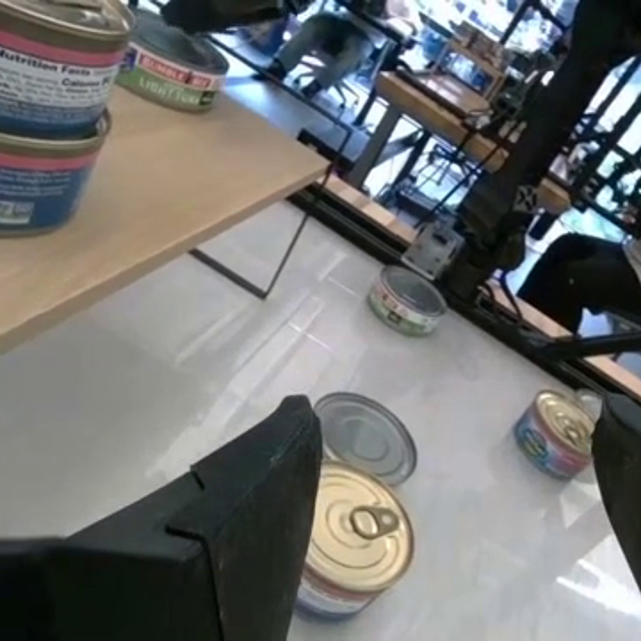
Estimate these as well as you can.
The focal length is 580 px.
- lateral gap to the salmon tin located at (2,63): Left by 13.3 centimetres.
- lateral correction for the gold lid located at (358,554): Left by 3.5 centimetres.
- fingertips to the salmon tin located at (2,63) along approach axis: 9.5 centimetres.
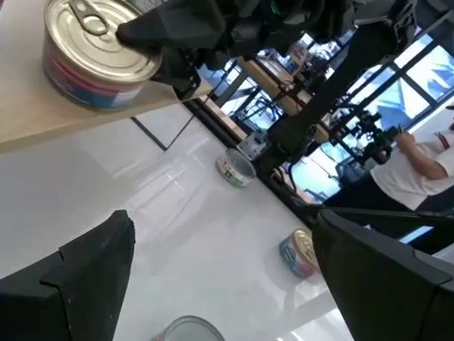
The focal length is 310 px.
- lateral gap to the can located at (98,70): Left by 7.8 centimetres.
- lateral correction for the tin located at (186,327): Left by 1.9 centimetres.
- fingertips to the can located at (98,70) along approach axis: 13.1 centimetres.
